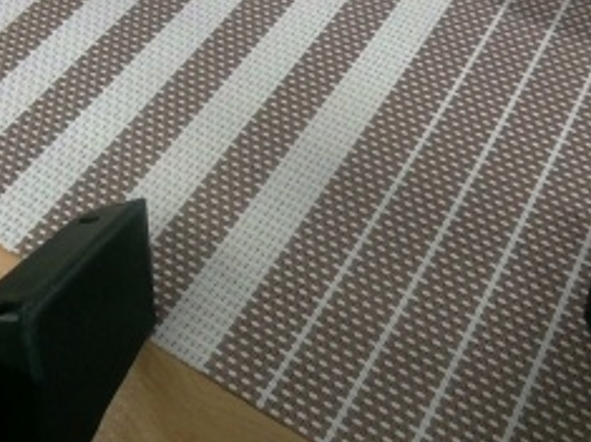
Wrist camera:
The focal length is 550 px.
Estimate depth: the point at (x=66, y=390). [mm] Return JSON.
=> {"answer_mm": 67}
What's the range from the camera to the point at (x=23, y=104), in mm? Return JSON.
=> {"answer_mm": 125}
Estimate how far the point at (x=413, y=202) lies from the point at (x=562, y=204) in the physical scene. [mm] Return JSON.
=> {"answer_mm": 30}
